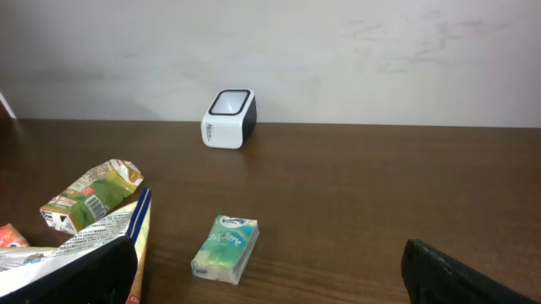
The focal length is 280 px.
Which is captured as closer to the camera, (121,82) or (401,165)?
(401,165)

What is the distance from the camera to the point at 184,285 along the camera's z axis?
28.7cm

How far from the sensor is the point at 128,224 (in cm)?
28.6

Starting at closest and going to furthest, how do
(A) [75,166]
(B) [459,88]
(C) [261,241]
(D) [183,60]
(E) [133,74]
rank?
1. (C) [261,241]
2. (B) [459,88]
3. (A) [75,166]
4. (D) [183,60]
5. (E) [133,74]

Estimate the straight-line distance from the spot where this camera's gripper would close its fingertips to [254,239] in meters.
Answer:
0.23

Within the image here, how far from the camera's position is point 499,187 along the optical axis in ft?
1.24

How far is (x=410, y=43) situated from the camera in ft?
1.65

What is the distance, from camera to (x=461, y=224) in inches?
12.85

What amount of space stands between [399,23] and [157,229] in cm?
52.7

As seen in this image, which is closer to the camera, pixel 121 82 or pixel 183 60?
pixel 183 60

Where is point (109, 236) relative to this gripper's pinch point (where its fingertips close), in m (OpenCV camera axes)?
(-0.161, 0.052, 0.182)

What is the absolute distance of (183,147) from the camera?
58.5 cm

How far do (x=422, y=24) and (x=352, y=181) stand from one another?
0.31 meters

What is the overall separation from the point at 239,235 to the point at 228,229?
0.02 meters

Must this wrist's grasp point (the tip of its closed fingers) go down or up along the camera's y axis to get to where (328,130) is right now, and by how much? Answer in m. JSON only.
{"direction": "up", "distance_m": 0.079}

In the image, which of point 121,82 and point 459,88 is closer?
point 459,88

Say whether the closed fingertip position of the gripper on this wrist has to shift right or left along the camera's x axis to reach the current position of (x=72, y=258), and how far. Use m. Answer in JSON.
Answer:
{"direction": "left", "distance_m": 0.182}

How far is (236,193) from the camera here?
42.3cm

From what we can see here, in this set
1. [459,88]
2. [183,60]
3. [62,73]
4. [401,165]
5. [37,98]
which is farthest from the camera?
[37,98]

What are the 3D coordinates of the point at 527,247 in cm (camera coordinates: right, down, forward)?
(27.6, 10.3, 29.0)

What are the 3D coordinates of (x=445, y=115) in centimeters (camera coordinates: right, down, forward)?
(36.0, -7.2, 55.0)

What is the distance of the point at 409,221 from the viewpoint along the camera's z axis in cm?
33.8

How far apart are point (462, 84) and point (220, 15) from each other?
49.9cm

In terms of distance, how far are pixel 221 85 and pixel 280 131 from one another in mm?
182

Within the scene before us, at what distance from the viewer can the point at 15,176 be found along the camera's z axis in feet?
1.78

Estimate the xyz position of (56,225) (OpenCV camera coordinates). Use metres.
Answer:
(-0.286, 0.100, 0.366)

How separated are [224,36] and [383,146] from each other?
1.315 feet
